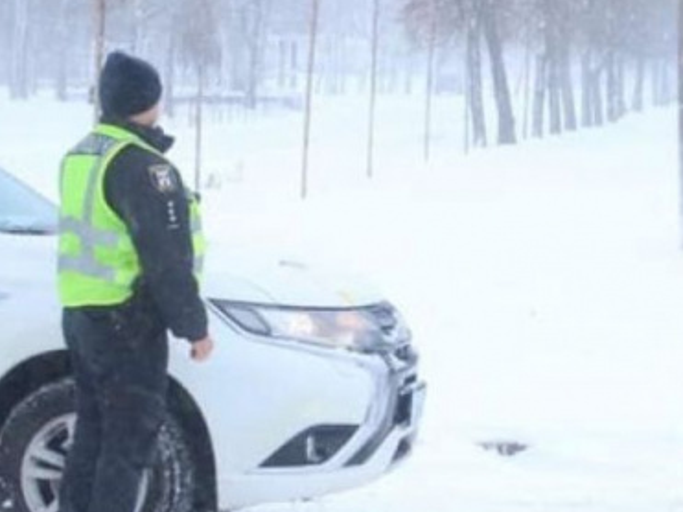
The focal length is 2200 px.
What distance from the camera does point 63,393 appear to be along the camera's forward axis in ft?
24.2

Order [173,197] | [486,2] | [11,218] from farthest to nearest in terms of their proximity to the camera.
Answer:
[486,2]
[11,218]
[173,197]

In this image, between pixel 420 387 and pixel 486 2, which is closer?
pixel 420 387

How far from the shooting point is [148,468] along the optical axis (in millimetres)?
7297

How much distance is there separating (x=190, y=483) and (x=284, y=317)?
25.8 inches

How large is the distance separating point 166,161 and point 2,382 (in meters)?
1.14

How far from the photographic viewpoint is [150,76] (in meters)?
6.95

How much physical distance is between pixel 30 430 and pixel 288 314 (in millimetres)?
960

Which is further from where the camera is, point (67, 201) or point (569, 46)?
point (569, 46)

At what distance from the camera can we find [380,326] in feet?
25.8

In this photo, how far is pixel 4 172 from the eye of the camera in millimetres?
8496

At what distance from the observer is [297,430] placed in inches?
295

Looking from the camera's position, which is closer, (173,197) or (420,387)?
(173,197)

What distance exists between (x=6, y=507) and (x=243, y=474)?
2.61 feet

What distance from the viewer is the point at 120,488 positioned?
272 inches

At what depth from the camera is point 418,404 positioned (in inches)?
320

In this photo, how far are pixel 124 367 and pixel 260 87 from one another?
215 feet

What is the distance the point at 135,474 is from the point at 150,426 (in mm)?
171

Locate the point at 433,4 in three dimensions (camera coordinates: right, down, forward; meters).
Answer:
(1.73, -4.74, 41.35)

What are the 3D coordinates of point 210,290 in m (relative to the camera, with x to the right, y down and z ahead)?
(-0.45, 0.12, 7.58)

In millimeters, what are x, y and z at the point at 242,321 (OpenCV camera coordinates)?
(-339, 223, 7531)

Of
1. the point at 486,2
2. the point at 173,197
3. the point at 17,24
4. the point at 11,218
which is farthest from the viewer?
the point at 17,24

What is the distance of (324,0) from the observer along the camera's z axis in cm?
6928
